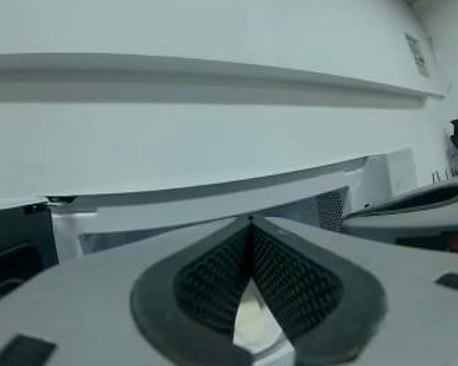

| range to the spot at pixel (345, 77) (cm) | 108.9 |
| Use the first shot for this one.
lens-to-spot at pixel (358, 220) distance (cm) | 13.0 |
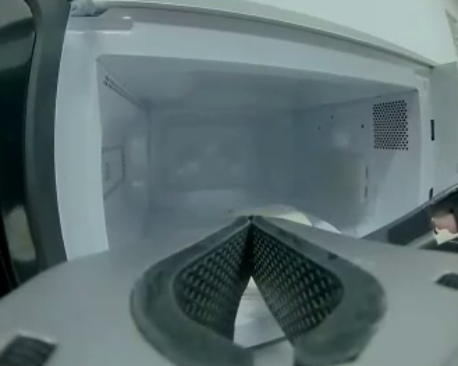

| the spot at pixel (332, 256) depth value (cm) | 7.2 |
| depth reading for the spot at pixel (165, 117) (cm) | 34.2 |
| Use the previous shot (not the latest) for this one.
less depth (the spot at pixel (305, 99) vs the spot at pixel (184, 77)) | spot at pixel (184, 77) |
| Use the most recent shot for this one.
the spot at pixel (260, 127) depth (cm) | 39.3 |
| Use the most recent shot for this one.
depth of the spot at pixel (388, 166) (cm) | 20.7 |
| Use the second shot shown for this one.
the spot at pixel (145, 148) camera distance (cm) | 33.3 |
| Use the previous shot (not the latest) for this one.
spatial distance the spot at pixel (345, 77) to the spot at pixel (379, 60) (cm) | 57.1 |
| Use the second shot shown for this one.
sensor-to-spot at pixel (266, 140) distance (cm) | 40.2 |
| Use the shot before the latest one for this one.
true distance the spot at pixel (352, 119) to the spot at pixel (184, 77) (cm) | 116.7 |
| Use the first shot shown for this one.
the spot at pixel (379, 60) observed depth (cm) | 124.0 |
